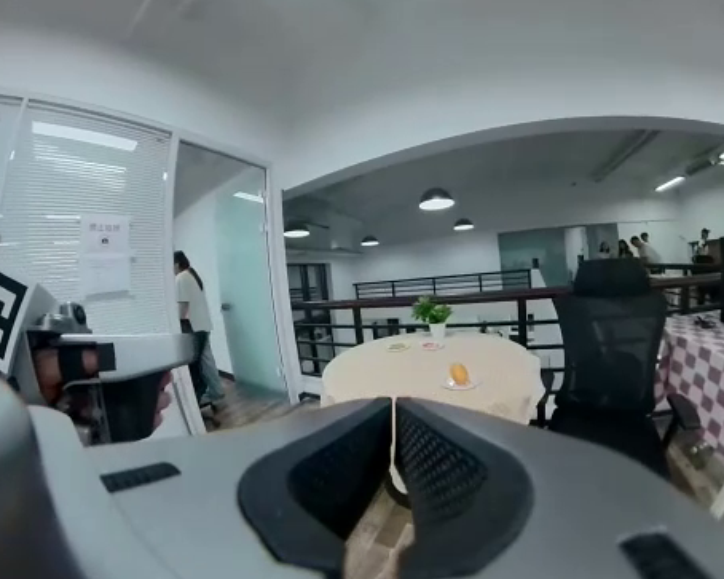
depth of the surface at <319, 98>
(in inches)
83.6 inches
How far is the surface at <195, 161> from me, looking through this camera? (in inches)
67.6 inches
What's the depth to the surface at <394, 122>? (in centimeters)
173.0 centimeters
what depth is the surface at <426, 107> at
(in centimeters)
158.2 centimeters
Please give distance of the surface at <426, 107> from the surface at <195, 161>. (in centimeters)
196.4 centimeters
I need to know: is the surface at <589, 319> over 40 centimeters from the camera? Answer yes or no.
yes
